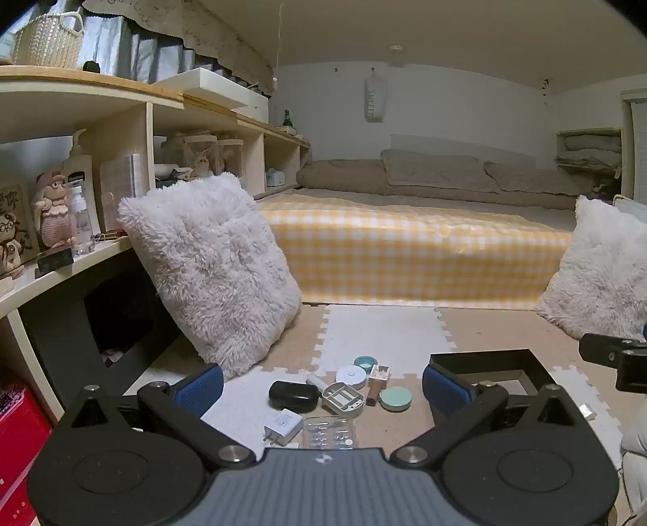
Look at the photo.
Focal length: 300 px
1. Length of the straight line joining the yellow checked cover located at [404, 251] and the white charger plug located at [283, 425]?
The distance is about 49 cm.
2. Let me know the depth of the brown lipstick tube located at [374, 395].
45 cm from the camera.
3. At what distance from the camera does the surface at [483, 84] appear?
It's roughly 155 cm from the lens.
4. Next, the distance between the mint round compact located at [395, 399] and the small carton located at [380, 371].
Straight line: 7 cm.
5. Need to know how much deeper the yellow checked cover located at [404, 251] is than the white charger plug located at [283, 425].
About 30 cm further away.
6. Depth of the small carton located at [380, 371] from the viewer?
50 cm.
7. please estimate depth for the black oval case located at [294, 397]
44 cm.
